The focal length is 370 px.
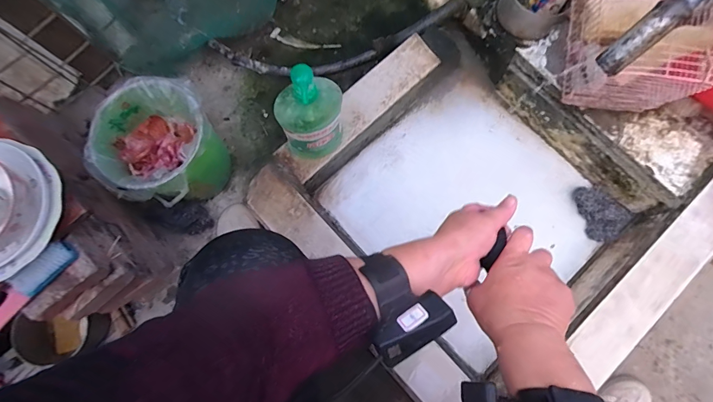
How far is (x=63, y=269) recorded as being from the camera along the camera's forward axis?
51.8 cm

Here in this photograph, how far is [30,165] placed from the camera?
492mm

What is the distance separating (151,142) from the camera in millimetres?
702

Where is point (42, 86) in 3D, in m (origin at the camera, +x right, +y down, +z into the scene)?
(-0.652, -0.239, 0.773)

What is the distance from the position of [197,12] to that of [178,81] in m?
0.297

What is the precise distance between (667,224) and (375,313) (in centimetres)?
74.1

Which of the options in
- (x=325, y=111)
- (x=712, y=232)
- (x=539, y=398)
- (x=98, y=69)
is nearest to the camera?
(x=539, y=398)

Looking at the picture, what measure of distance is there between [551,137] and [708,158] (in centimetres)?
29.7

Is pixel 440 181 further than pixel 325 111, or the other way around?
pixel 440 181

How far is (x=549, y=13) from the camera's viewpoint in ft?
2.596

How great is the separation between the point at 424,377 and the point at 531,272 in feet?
1.353

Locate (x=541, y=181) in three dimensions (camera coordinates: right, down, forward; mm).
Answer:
(432, -45, 870)

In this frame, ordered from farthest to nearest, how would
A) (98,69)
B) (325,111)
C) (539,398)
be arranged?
(98,69), (325,111), (539,398)

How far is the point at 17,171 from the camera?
48.8cm

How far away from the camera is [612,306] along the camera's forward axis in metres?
0.709

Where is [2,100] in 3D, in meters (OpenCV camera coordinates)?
(-0.718, -0.205, 0.755)

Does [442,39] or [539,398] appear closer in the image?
[539,398]

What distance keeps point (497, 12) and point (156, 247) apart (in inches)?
34.37

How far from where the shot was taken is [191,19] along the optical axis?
0.897 m

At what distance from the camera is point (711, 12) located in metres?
0.578

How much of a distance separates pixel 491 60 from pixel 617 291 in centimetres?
57.8

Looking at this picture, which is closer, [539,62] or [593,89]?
[593,89]

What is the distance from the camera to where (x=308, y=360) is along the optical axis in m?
0.305
